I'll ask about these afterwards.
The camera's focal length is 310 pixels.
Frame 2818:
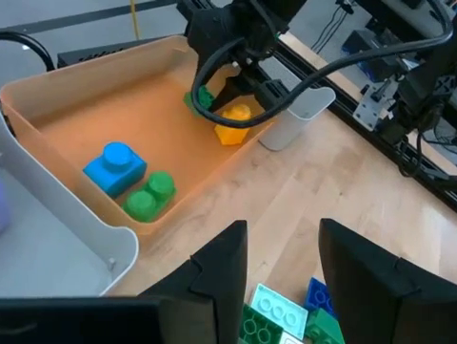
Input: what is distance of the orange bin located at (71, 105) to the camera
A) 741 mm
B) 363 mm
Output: B
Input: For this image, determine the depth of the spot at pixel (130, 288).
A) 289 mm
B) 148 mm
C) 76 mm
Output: A
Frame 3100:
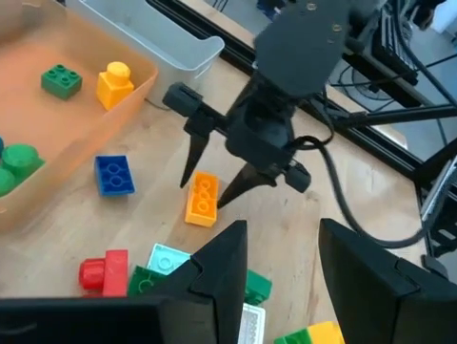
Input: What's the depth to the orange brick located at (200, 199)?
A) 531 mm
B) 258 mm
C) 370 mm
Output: C
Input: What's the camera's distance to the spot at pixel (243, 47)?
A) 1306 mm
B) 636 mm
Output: B
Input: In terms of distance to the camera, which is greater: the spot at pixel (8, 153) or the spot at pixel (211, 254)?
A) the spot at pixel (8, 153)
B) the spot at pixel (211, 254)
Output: A
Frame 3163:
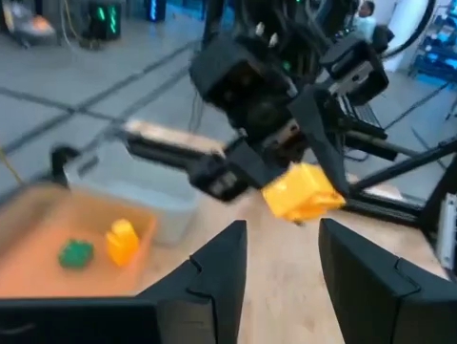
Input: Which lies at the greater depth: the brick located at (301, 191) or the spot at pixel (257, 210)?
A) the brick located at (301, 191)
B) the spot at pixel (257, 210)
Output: B
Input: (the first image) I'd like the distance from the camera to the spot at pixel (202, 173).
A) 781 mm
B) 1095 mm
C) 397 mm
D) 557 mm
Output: C
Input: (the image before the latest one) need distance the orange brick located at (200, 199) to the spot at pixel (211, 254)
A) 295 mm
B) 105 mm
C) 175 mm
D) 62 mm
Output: A
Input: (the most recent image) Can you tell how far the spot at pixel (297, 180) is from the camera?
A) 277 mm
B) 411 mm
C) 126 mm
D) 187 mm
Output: D
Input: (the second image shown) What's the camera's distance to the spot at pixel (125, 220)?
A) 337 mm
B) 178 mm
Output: A
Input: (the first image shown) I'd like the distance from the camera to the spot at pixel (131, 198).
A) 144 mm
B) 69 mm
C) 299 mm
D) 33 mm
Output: C
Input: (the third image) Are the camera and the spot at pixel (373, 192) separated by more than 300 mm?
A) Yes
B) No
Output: A
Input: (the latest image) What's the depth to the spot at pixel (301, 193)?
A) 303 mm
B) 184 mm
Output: B
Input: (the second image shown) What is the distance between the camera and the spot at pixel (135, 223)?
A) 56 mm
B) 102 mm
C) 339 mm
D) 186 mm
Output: C
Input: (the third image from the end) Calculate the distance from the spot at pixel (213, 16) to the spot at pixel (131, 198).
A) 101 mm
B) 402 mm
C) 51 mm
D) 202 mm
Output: D
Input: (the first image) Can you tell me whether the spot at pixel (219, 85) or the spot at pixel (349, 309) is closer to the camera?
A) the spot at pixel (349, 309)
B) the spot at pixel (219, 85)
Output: A
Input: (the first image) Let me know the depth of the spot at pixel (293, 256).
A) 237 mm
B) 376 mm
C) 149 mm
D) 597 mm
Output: B
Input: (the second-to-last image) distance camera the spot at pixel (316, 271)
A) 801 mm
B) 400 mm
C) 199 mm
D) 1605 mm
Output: B
